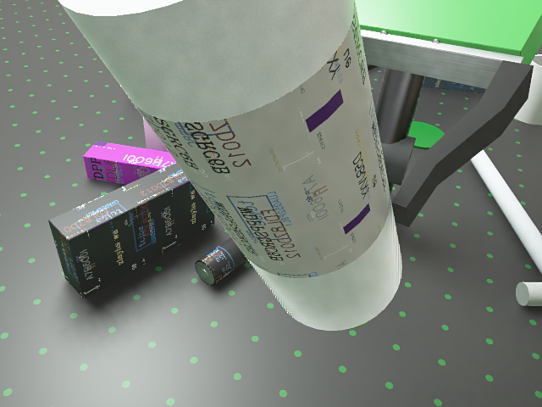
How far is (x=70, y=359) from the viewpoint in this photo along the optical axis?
0.468 metres

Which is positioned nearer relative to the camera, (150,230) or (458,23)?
(458,23)

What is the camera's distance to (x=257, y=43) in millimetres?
131

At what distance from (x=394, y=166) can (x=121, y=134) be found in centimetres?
45.2

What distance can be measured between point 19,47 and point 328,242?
1.046m

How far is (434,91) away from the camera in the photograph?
99.5 centimetres

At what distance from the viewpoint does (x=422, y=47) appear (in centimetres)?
28.9

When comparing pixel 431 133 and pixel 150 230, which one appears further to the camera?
pixel 431 133

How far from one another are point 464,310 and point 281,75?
48.6cm

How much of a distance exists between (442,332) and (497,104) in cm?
33.8

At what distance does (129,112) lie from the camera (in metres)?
0.845

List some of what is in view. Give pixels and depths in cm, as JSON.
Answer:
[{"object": "battery", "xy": [219, 262], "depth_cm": 53.9}, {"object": "bottle", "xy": [268, 136], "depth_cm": 15.8}]

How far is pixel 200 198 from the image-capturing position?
23.10 inches

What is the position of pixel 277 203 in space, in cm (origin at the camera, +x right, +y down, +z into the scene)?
(0.2, 0.0, 18.7)

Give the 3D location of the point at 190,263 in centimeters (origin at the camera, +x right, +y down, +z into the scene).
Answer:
(-9.6, 7.1, 57.6)

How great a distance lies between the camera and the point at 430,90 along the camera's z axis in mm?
997

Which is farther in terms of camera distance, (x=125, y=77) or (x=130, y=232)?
(x=130, y=232)

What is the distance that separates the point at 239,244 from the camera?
239 millimetres
